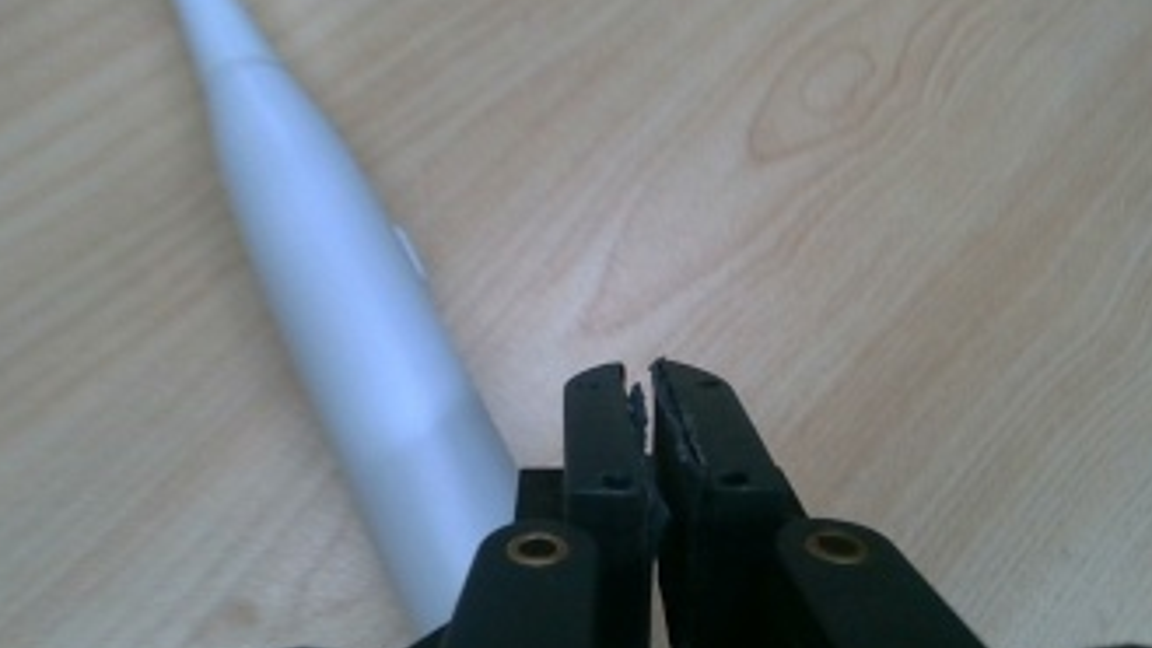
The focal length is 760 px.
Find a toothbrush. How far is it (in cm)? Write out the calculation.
Position in the image: (407, 425)
Opposite edges: (272, 310), (408, 245)
Span in the image = √((408 - 272)² + (310 - 245)²) = 151 px
Actual span ≈ 2.5 cm
Depth = focal length · actual span / span in the image = 760 · 2.5 / 151 = 12.6 cm
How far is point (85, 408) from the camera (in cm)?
12.9
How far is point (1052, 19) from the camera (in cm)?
19.0
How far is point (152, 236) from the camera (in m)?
0.141
